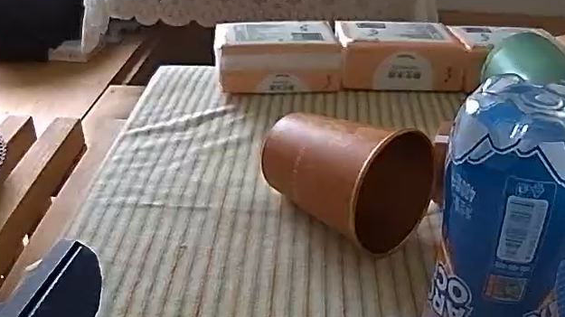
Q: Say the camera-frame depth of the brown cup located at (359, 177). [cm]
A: Estimated at 27.1 cm.
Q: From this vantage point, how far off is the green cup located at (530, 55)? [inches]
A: Around 16.2 in.
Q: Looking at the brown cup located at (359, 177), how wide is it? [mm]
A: Close to 60 mm.
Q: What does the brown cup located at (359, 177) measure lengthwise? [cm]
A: Roughly 10.0 cm at its longest.
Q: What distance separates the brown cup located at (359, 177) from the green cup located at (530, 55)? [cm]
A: 21.0 cm
